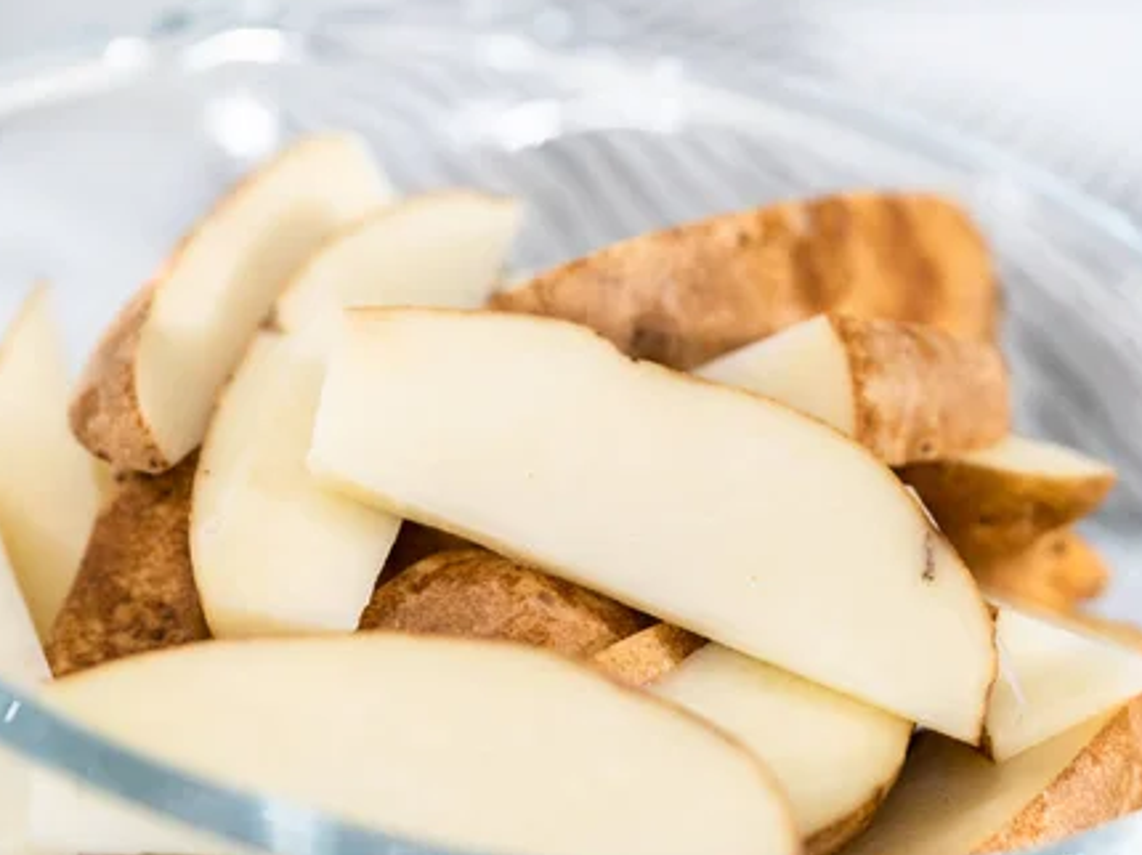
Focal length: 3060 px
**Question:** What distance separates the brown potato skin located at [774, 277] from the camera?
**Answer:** 507 mm.

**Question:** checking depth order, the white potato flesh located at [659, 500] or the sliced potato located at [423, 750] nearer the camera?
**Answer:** The sliced potato.

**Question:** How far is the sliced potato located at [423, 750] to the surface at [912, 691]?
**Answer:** 78 mm.

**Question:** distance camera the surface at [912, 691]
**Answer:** 415 mm.

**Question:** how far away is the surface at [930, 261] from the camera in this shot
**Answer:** 548 mm.

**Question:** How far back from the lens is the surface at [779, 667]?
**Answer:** 417 mm.

